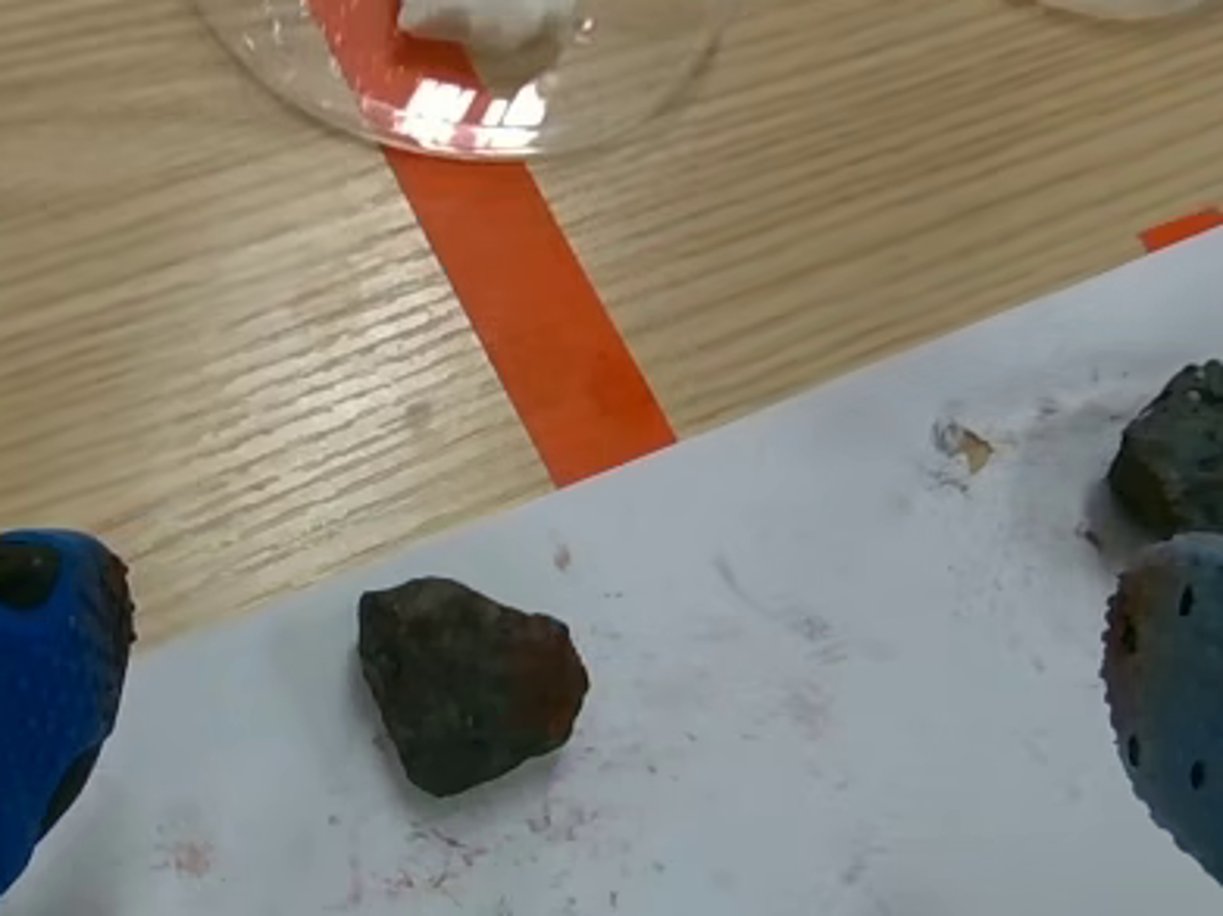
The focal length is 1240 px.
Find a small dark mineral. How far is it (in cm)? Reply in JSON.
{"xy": [480, 683], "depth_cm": 14.2}
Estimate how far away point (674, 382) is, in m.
0.18
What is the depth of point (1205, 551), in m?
0.10
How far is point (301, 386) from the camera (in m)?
0.17
